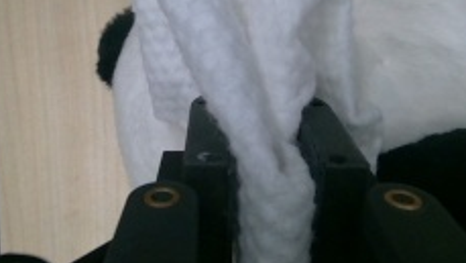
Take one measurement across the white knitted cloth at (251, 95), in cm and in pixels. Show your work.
Actual span: about 4.9 cm
Edges: (155, 114), (353, 77)
Span in the image = sqrt((353 - 155)^2 + (114 - 77)^2) = 201 px
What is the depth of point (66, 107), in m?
0.23
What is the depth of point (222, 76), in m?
0.08
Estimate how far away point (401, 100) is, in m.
0.11
